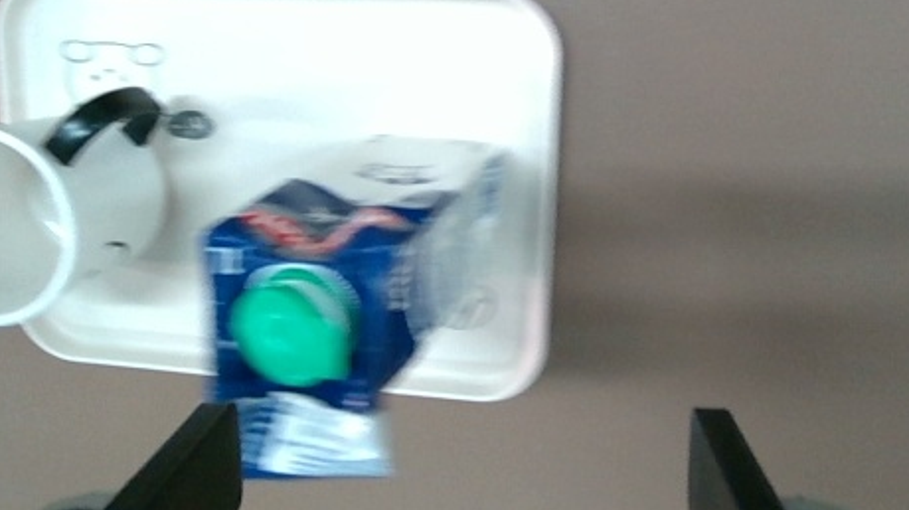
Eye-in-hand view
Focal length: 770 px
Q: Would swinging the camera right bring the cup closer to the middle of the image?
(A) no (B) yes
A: (A)
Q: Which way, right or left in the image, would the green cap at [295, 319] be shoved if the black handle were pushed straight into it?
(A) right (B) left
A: (A)
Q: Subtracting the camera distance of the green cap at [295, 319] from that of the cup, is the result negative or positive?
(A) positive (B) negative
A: (A)
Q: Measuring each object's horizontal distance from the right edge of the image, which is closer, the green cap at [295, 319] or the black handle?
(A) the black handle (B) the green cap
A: (B)
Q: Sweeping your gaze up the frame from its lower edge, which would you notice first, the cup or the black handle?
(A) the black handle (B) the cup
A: (B)
